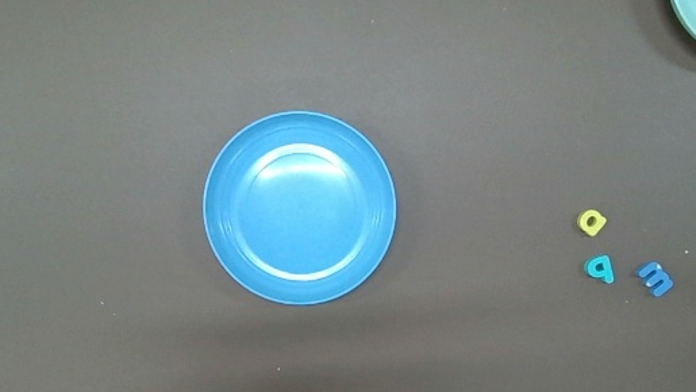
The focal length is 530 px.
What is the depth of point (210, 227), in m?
0.541
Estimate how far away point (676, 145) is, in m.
0.557
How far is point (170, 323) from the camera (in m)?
0.575
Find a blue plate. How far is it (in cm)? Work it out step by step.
Position in the image: (299, 208)
Endpoints: (202, 208), (396, 208)
Size in pixels = 396 - 202 = 194 px
Physical size ≈ 20.0 cm
Distance from the camera = focal length × physical size / size in pixels = 530 × 20.0 / 194 = 54.6 cm
